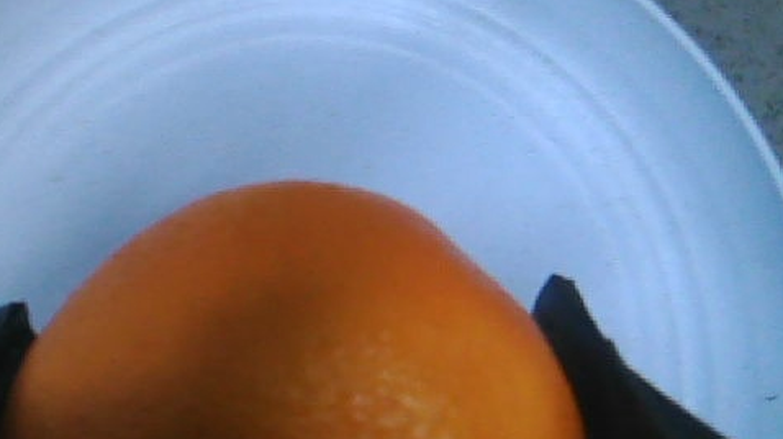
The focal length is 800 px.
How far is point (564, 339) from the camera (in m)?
0.106
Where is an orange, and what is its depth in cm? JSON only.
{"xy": [289, 418], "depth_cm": 7.7}
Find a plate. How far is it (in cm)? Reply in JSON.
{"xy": [390, 36], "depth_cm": 21.0}
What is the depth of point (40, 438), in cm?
8.6
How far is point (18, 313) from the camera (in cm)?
10.3
